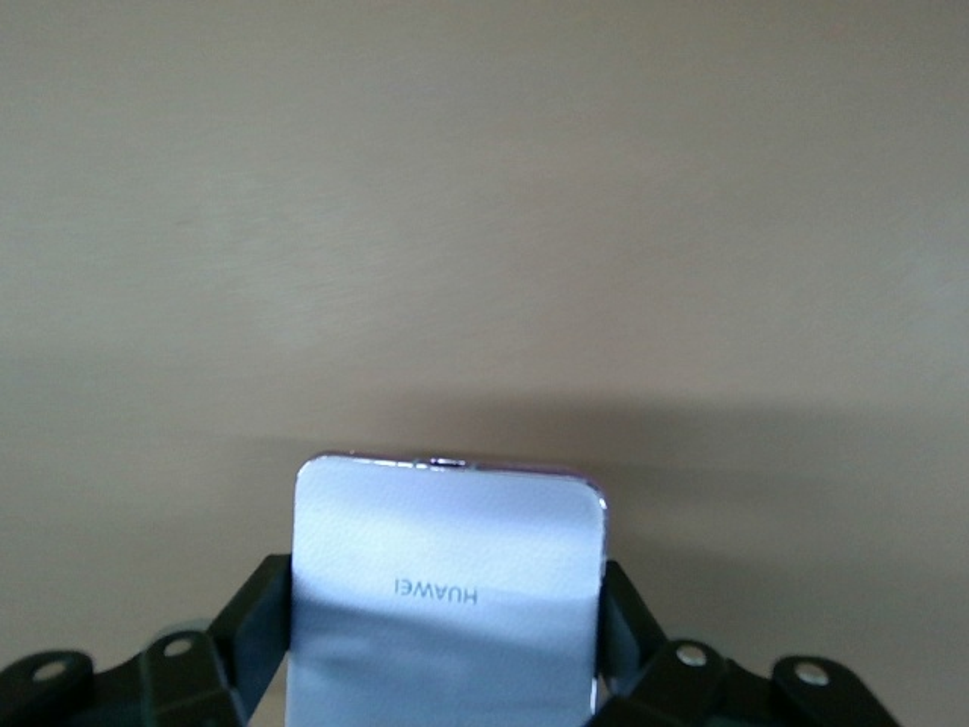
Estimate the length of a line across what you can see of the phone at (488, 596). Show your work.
Physical size ≈ 7.1 cm
Opposite edges: (292, 589), (596, 601)
Apparent size = √((596 − 292)² + (601 − 589)²) = 304 px
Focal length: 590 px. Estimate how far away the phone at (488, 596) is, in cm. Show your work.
Distance = focal length × physical size / apparent size = 590 × 7.1 / 304 = 13.8 cm
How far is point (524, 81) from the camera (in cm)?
19.3
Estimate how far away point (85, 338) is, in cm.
19.9
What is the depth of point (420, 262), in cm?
19.6
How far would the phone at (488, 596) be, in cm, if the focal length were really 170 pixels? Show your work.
Distance = focal length × physical size / apparent size = 170 × 7.1 / 304 = 4.0 cm
